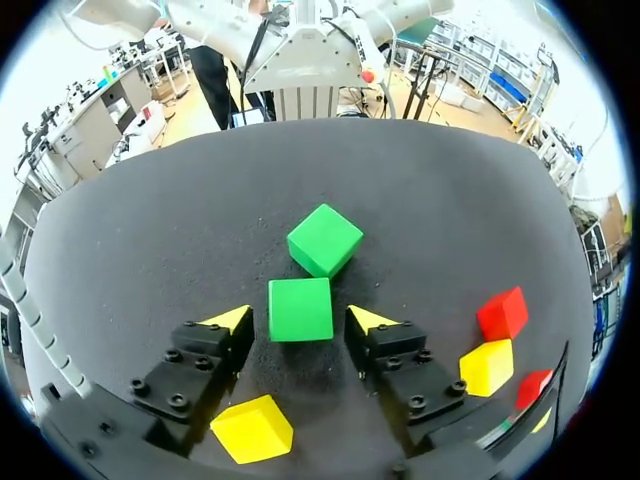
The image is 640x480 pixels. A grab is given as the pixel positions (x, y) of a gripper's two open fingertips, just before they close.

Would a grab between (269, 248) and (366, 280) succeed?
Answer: Yes

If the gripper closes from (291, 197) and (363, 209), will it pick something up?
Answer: No

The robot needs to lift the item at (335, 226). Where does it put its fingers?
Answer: [[268, 266], [350, 294]]

